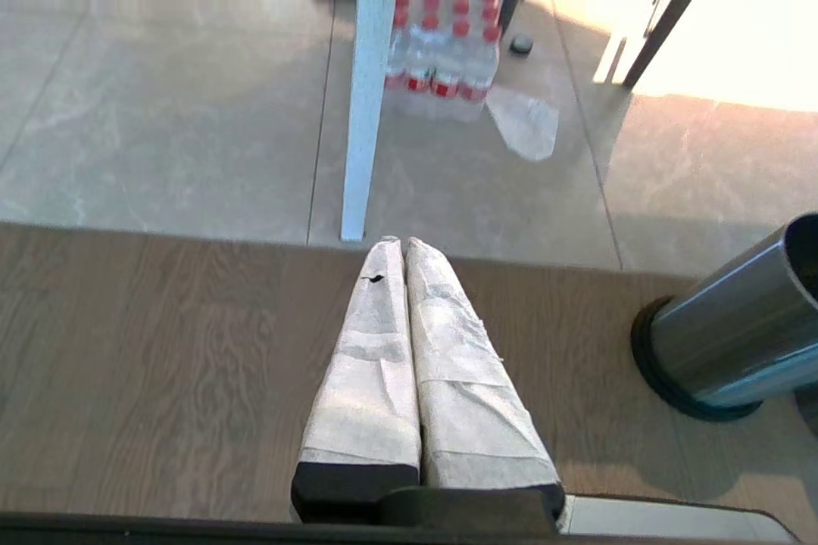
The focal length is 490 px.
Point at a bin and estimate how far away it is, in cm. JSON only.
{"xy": [734, 341], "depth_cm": 68.4}
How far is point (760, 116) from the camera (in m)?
1.203
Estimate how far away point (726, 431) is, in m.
0.808
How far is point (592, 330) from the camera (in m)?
0.878
